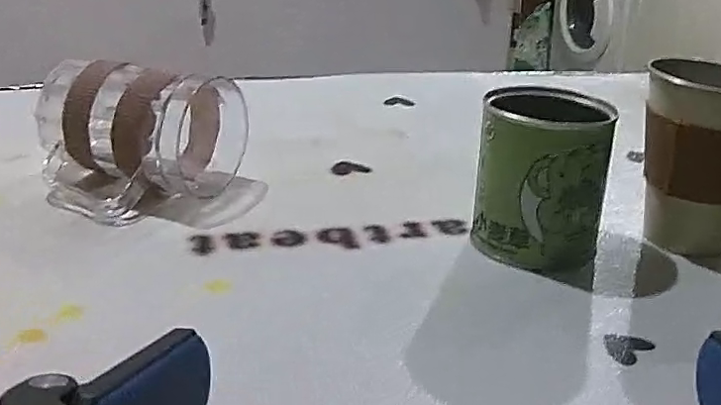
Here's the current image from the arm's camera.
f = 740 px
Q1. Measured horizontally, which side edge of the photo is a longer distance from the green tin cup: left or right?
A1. left

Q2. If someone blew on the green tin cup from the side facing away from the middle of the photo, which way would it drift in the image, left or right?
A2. left

